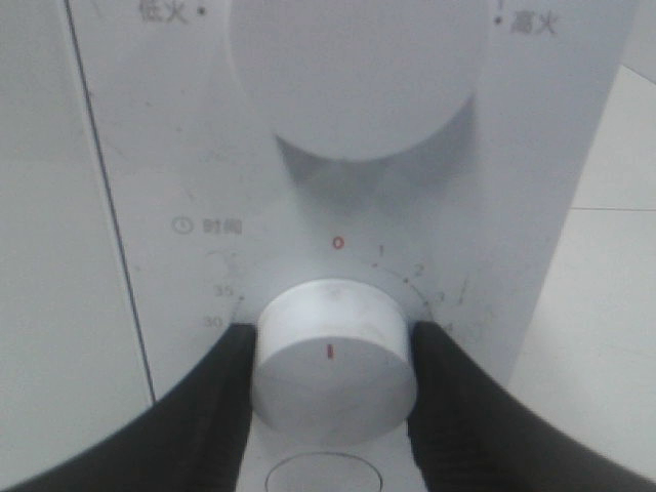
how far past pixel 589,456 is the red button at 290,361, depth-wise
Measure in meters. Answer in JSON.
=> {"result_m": null}
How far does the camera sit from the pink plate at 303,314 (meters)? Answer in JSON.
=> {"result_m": null}
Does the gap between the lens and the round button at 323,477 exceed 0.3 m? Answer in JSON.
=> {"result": false}
